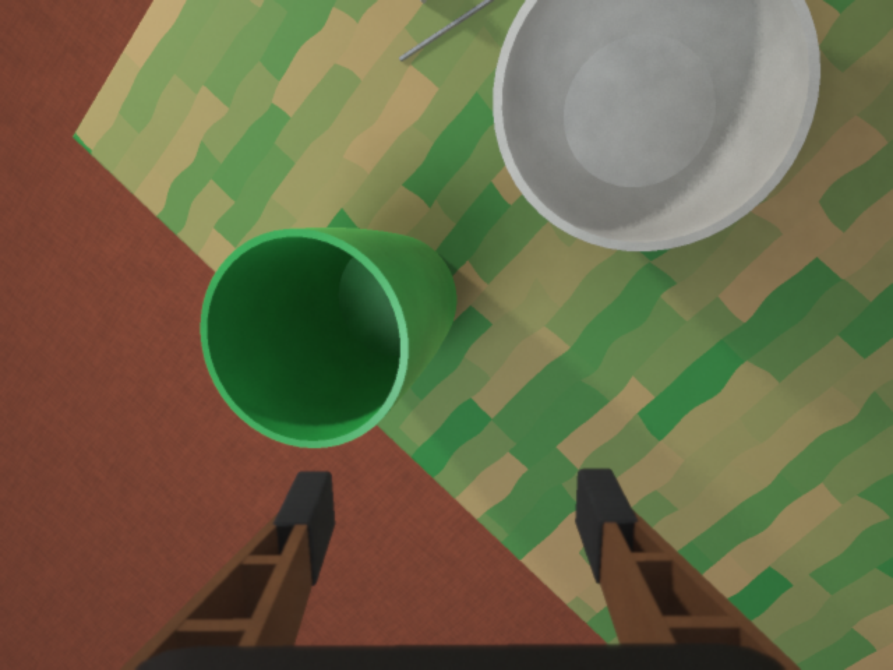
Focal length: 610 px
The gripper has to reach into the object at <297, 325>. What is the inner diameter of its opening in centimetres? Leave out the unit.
8.7
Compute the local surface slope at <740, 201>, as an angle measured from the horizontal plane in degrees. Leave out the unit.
80
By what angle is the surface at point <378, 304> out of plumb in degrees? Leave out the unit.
90
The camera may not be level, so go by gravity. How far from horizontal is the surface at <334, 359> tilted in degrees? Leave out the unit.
86
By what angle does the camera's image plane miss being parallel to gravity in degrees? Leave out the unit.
73
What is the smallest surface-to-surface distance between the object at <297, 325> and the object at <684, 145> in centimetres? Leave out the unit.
5.9
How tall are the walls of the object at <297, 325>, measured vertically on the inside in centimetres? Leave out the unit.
13.1
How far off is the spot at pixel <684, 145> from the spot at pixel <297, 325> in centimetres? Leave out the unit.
23.0
